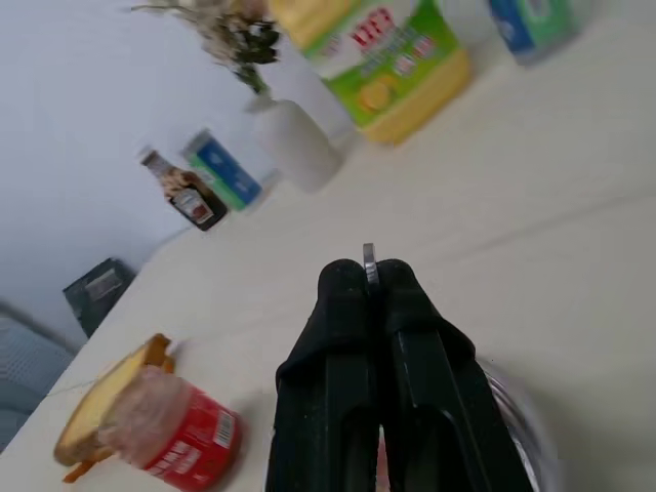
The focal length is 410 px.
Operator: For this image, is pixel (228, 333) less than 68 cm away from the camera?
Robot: yep
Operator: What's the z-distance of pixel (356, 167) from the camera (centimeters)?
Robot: It's 51.6 cm away.
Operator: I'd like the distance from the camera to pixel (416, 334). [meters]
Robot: I'd estimate 0.068 m.
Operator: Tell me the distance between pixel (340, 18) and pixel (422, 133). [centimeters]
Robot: Roughly 14.9 cm.
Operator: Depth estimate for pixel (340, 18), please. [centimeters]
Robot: Depth: 39.4 cm.
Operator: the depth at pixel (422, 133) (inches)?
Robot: 18.0 in.
